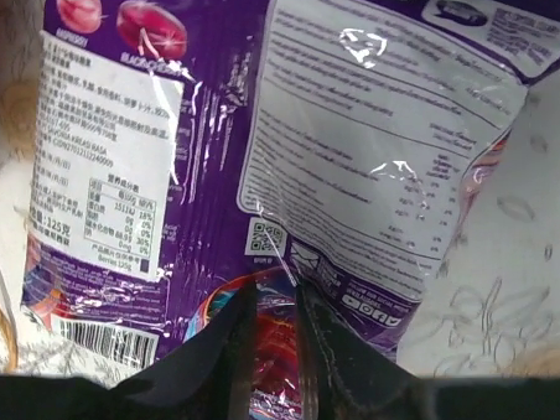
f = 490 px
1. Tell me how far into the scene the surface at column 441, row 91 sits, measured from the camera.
About 10.4 centimeters from the camera.
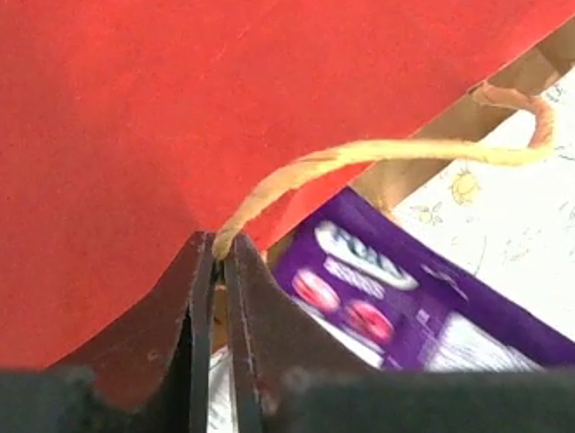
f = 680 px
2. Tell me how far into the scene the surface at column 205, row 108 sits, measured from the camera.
About 18.5 centimeters from the camera.
